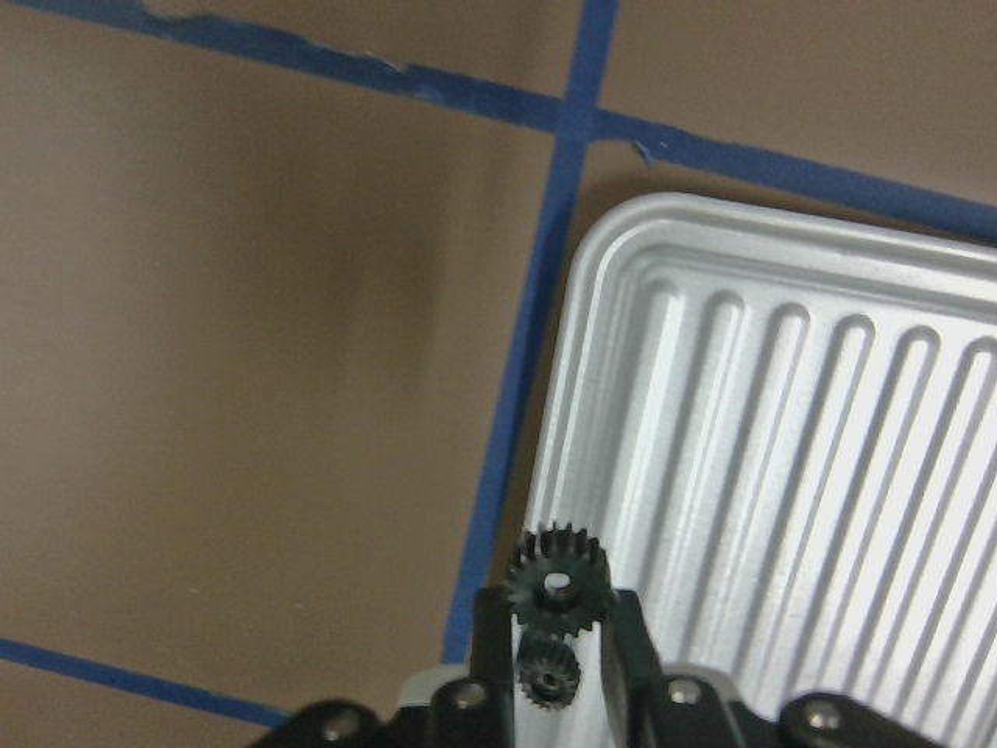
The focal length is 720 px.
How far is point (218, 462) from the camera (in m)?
0.270
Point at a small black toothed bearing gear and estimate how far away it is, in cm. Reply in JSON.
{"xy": [558, 585], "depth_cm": 15.1}
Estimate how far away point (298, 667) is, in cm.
29.6
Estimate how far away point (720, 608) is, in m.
0.268
